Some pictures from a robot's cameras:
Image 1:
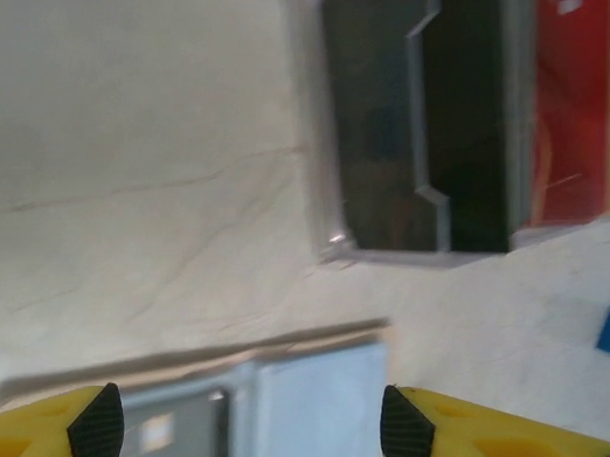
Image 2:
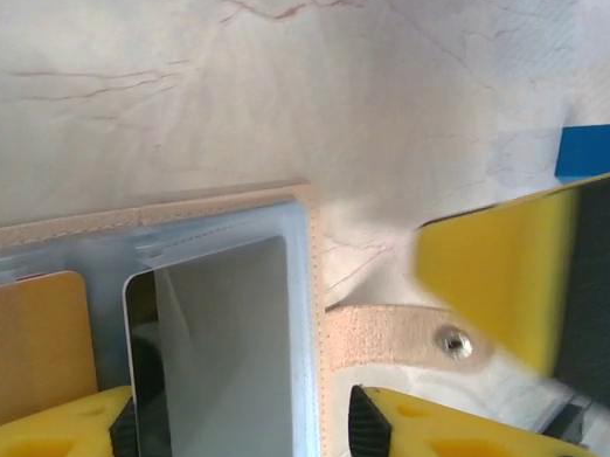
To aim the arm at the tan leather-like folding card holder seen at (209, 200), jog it ten millimetres to the left and thirty-one millimetres up.
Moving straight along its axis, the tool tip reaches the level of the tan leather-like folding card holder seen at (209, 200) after thirty-eight millimetres.
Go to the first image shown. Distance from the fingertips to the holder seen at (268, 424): ninety-two millimetres.
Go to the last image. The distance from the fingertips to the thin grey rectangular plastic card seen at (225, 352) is twenty-four millimetres.
